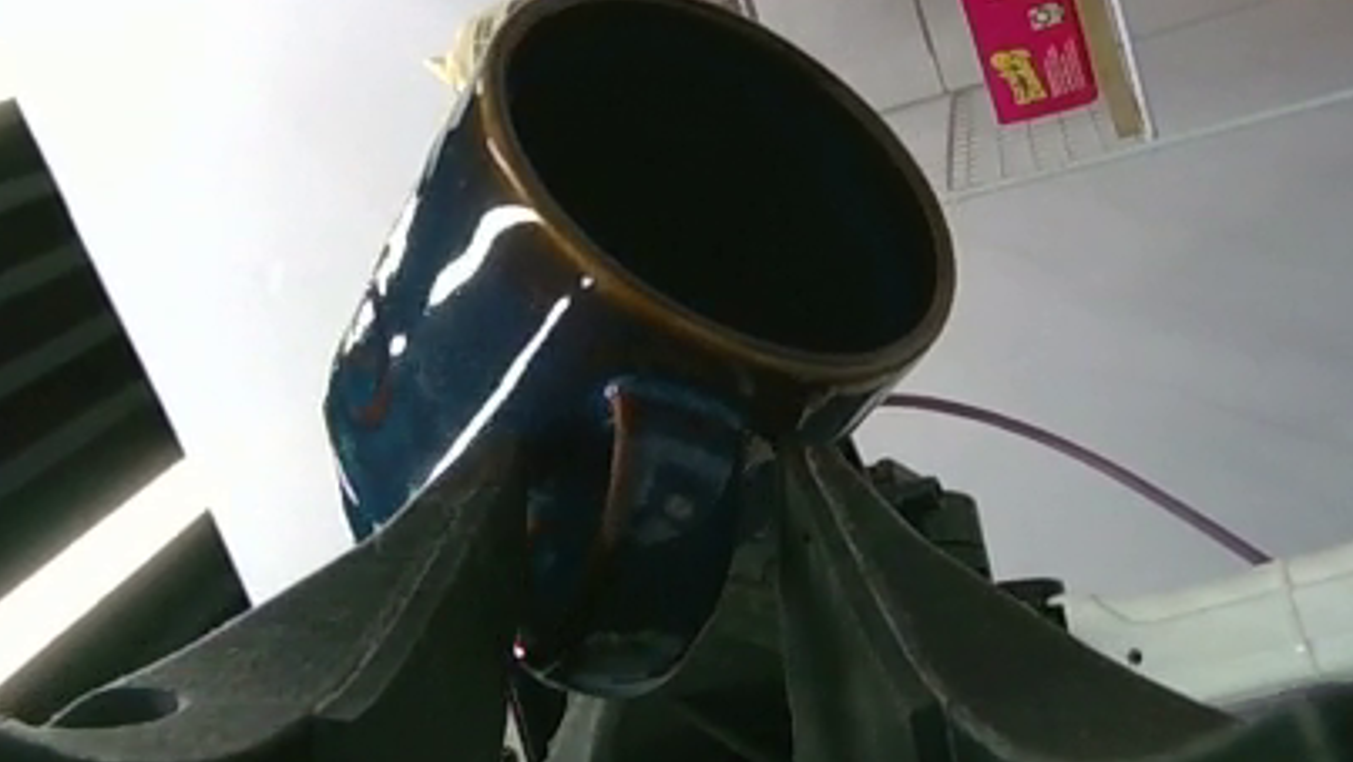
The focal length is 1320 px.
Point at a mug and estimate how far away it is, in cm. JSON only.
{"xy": [552, 290], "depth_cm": 13.7}
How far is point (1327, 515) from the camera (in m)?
0.815
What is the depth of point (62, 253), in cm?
272.7
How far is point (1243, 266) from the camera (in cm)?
77.8
